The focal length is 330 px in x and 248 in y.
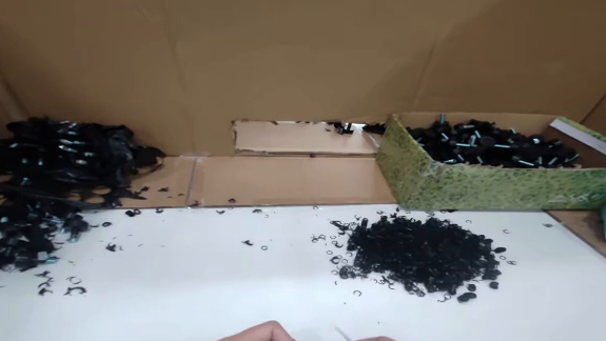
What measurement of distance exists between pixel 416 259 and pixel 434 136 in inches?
11.49

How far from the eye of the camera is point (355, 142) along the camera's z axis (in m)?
0.712

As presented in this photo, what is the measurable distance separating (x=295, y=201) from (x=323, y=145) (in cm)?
22.9

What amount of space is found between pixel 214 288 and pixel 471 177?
35.8 centimetres

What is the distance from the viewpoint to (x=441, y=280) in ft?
1.130

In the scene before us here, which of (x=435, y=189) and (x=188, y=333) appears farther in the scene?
(x=435, y=189)

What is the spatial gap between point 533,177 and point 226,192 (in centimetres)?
41.1

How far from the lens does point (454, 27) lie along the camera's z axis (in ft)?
1.797

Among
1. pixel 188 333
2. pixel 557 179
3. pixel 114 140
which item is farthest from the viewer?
pixel 114 140

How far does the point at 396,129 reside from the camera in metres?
0.541

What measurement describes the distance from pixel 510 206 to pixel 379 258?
0.831 feet

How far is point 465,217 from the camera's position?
0.482 meters

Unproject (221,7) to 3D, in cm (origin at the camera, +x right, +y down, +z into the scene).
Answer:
(-10.0, -25.8, 47.6)

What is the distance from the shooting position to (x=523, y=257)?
40.3cm

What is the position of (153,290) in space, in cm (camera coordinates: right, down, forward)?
(-15.7, 16.5, 32.0)

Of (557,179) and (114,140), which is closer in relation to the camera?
(557,179)

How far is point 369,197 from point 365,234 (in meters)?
0.118

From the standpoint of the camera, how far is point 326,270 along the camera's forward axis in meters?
0.358

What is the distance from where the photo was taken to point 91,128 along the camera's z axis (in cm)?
51.3

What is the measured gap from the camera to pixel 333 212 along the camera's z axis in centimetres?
47.1

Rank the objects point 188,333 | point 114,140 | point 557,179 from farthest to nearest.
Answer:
point 114,140, point 557,179, point 188,333

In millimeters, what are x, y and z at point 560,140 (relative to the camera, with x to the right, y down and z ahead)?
(432, -62, 592)
